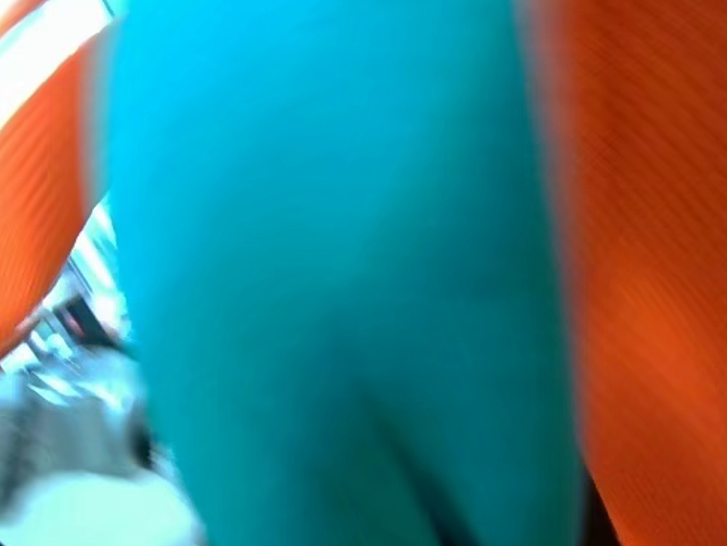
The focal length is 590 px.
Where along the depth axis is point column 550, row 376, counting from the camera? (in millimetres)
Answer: Point column 550, row 376 sits about 64 millimetres away.
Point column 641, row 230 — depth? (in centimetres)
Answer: 7 centimetres from the camera.
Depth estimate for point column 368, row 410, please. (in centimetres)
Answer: It's roughly 6 centimetres from the lens.
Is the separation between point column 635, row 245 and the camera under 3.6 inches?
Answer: Yes
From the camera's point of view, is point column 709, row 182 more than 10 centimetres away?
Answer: No
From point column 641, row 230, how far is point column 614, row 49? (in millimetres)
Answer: Close to 22 millimetres.
